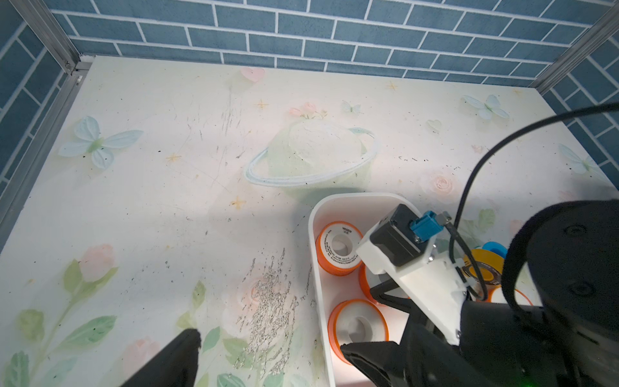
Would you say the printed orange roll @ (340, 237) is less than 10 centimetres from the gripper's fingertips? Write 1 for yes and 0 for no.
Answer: 0
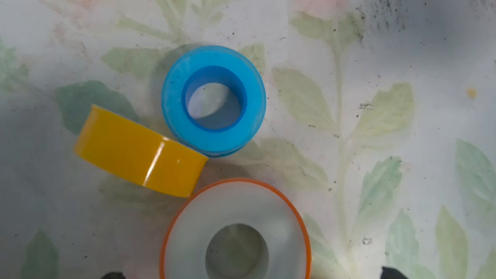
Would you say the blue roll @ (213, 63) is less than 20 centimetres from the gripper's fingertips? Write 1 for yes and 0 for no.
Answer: 1
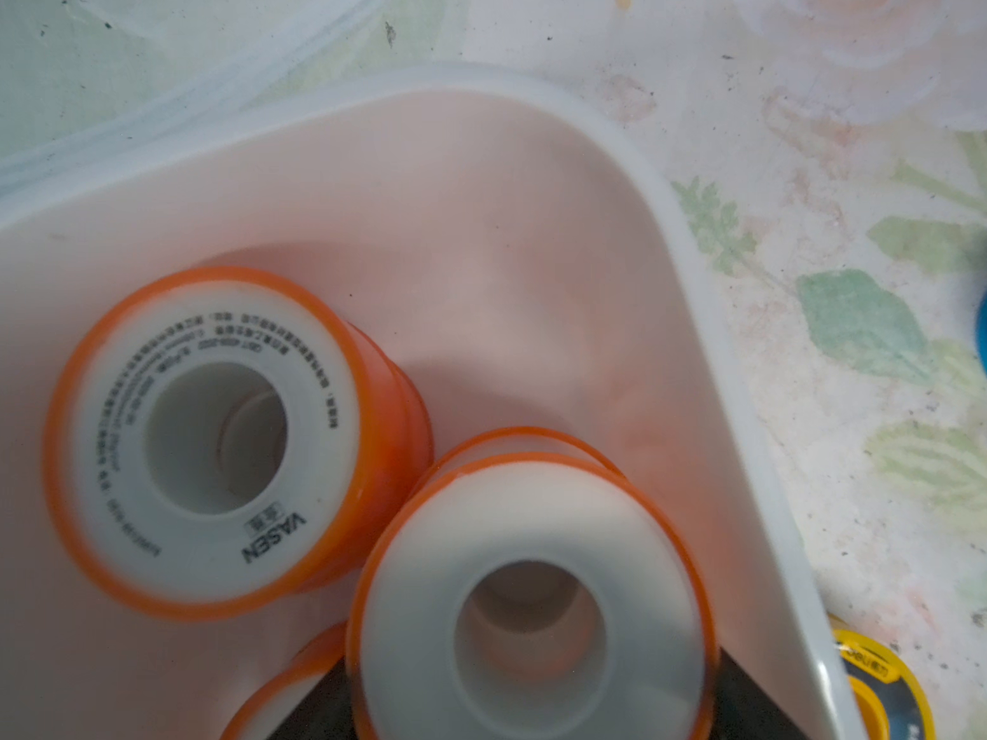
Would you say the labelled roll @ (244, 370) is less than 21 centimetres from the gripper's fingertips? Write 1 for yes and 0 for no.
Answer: 1
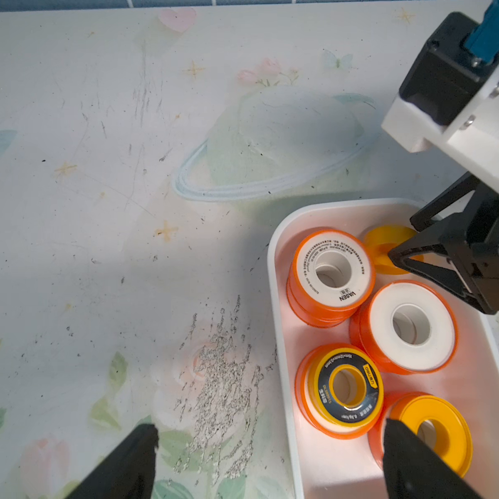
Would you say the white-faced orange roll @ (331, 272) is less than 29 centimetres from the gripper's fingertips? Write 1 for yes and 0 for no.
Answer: 1
